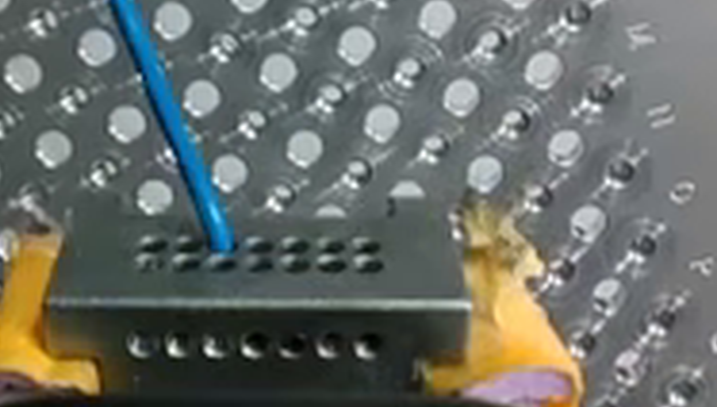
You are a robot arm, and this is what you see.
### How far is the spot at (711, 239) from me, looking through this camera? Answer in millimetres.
Depth: 291 mm.

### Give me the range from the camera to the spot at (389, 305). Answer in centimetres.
The depth is 12.4 cm.

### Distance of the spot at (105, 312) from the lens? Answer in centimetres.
Depth: 12.3 cm.

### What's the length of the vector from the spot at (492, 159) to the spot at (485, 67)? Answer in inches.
They're about 0.9 in apart.

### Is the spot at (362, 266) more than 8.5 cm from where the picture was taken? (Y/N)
Y

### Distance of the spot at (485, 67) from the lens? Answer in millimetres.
Approximately 279 mm.

